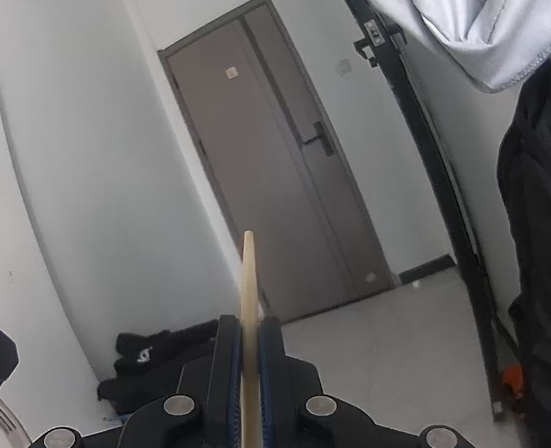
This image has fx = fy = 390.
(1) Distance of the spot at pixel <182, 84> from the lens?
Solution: 2408 mm
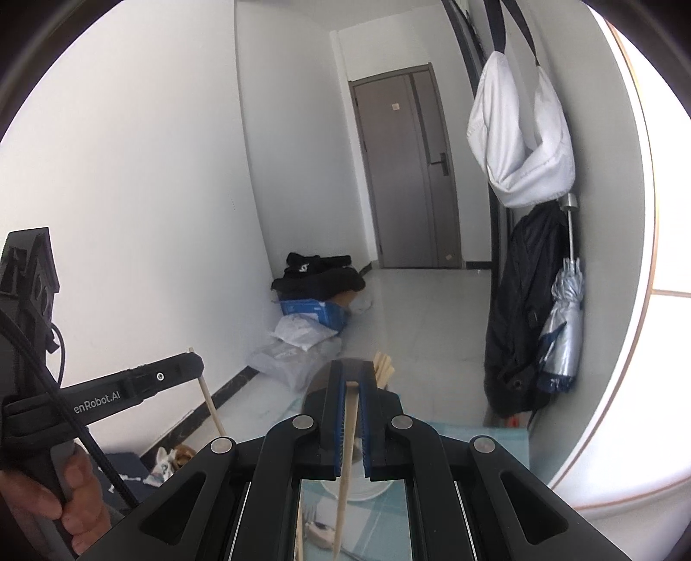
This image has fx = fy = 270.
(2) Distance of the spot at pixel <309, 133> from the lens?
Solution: 1674 mm
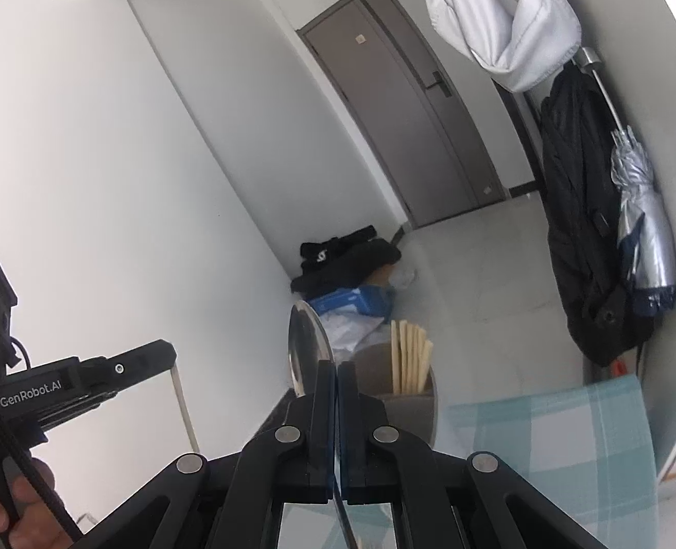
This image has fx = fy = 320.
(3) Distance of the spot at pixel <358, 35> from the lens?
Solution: 1934 mm
